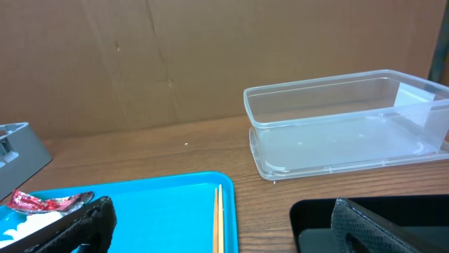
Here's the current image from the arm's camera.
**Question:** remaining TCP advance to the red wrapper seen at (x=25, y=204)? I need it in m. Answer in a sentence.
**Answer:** Along where the gripper points, the separation between its tips and the red wrapper seen at (x=25, y=204) is 0.208 m.

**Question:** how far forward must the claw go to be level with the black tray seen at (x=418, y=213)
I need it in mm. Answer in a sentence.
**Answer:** Along the tool axis, the black tray seen at (x=418, y=213) sits beyond the tool tip by 122 mm.

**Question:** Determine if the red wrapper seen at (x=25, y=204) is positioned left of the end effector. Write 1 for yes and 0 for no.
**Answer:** 1

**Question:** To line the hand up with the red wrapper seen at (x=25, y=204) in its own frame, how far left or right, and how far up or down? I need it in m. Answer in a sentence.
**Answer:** In the gripper's frame, pointing the fingers straight at the red wrapper seen at (x=25, y=204) calls for a shift of 0.323 m left and 0.199 m down.

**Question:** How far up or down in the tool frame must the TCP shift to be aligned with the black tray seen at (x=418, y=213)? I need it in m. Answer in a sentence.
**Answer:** In the gripper's own frame, the vertical correction needed to align with the black tray seen at (x=418, y=213) is 0.126 m down.

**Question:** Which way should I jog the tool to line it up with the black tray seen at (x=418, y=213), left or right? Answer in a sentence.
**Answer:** Relative to the end effector, the black tray seen at (x=418, y=213) falls on the right.

